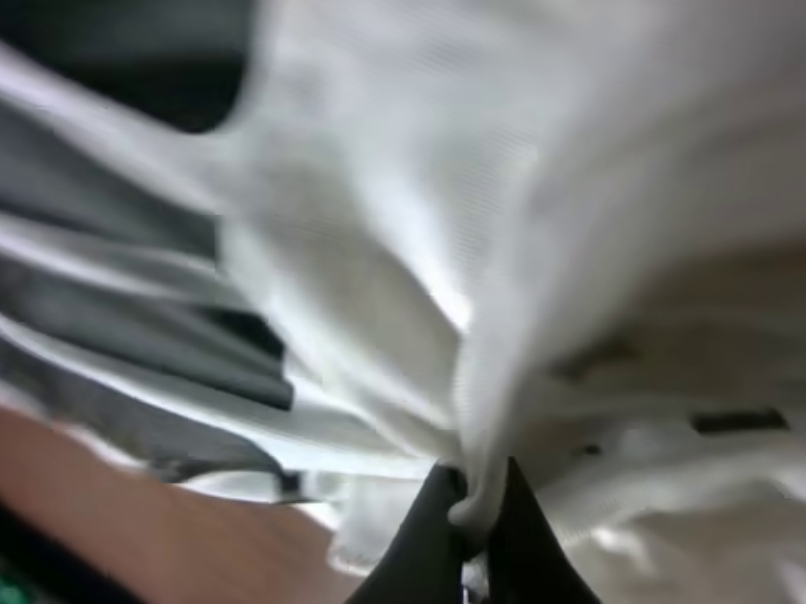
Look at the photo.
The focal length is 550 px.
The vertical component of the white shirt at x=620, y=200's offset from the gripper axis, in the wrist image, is 47 mm up.
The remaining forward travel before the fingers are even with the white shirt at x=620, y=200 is 22 mm.
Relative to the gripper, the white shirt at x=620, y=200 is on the right.
